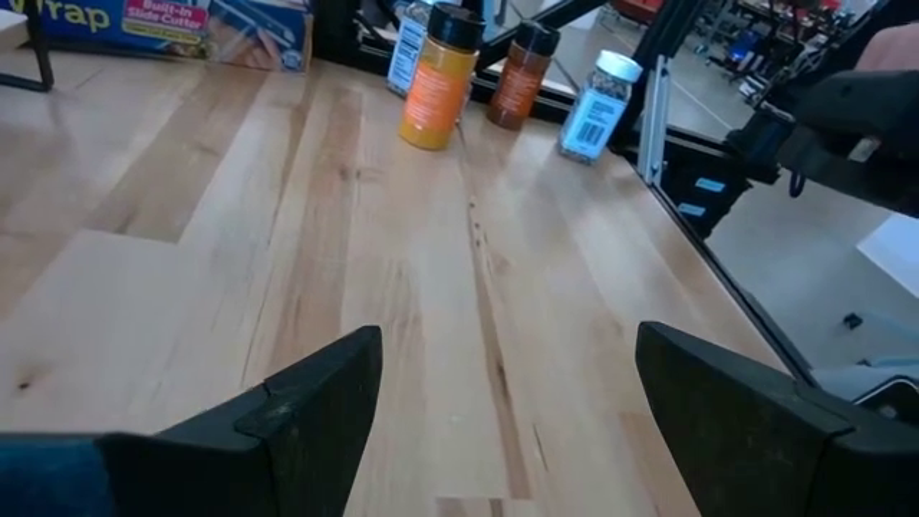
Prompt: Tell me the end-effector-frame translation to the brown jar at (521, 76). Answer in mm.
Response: right: 50 millimetres, up: 72 millimetres, forward: 421 millimetres

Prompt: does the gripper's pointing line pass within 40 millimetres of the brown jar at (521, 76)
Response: nope

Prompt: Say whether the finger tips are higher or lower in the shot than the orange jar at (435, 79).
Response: lower

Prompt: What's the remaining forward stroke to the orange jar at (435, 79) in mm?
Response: 310 millimetres

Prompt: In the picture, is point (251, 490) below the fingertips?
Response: yep

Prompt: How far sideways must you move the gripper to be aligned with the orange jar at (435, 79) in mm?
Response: left: 33 millimetres

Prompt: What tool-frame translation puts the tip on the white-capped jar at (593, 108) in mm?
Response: right: 120 millimetres, up: 42 millimetres, forward: 395 millimetres

